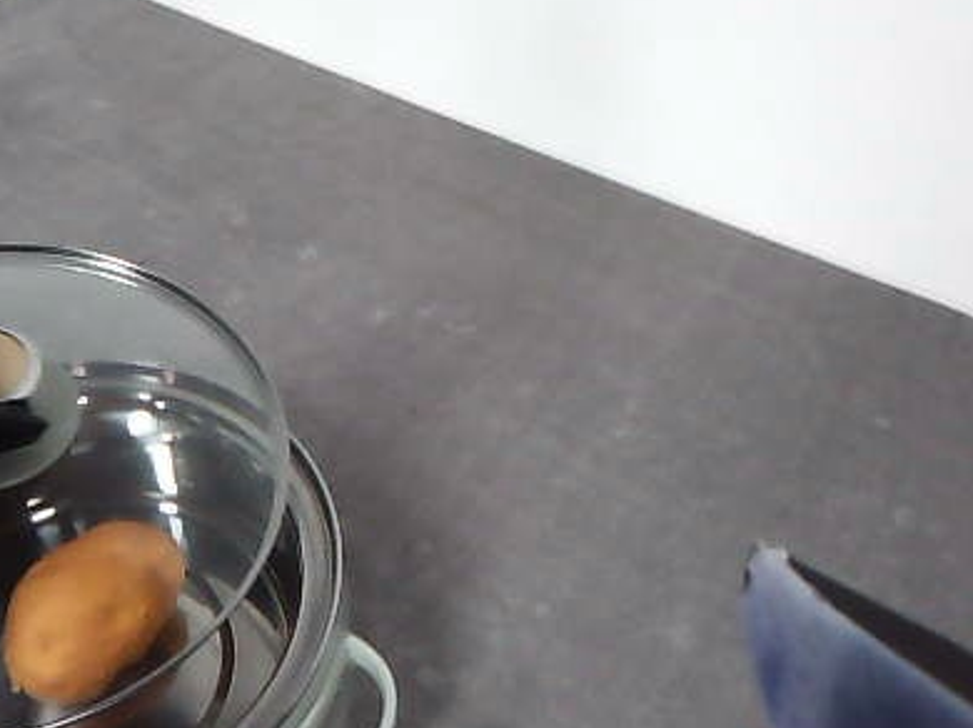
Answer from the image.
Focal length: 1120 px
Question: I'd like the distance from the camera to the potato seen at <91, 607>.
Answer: 505 mm

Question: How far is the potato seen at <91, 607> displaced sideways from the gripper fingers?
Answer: left: 118 mm

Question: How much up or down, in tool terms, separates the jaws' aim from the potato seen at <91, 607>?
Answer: down: 216 mm

